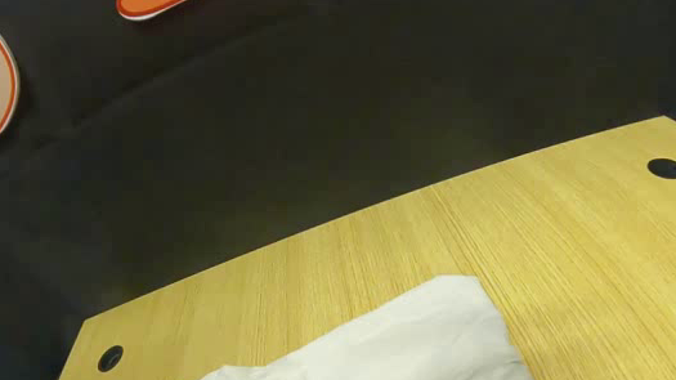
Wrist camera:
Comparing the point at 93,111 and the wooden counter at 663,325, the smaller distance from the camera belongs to the wooden counter at 663,325.
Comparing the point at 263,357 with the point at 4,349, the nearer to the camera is the point at 263,357.
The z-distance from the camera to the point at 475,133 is 53.4 centimetres.
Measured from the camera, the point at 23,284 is 56.6 centimetres away.
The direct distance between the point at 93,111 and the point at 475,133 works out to 48.3 centimetres.
